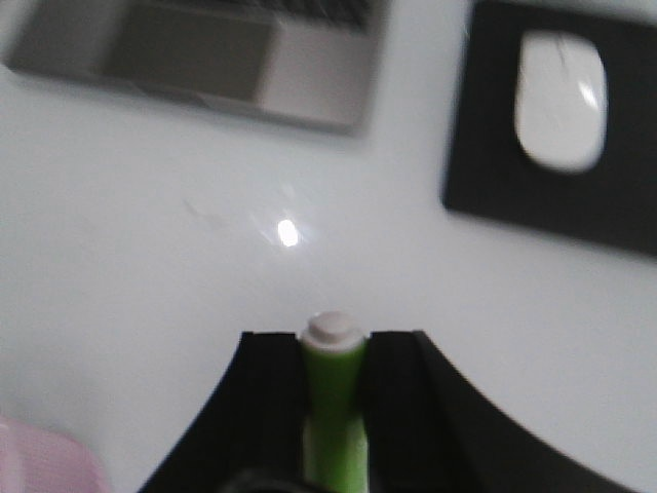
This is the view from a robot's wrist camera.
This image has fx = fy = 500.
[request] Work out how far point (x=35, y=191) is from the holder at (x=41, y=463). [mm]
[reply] 200 mm or so.
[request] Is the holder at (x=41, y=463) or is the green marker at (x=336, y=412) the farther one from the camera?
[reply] The holder is further away.
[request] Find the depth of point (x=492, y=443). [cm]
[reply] Point (x=492, y=443) sits about 7.7 cm away.
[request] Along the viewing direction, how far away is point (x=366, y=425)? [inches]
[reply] It's 3.7 in away.
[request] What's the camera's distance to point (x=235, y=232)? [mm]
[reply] 365 mm.
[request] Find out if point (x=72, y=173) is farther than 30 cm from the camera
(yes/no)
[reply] Yes
